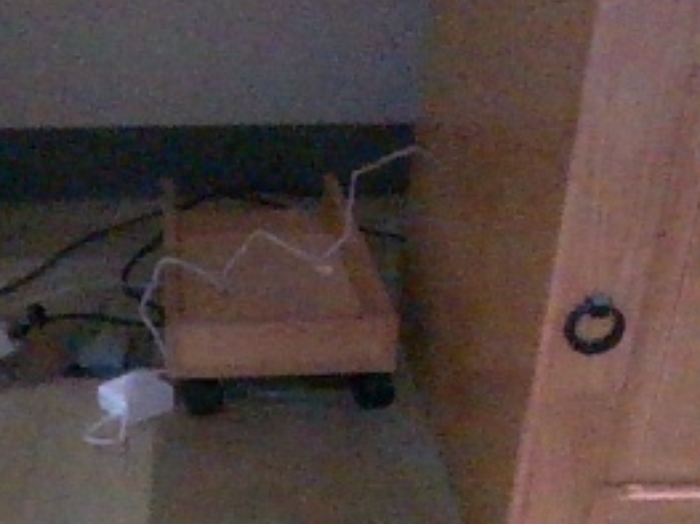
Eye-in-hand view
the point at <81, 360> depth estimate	124 cm
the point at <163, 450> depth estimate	110 cm
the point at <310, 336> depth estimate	114 cm
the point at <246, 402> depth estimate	120 cm
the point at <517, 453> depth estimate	83 cm
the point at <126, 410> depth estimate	115 cm
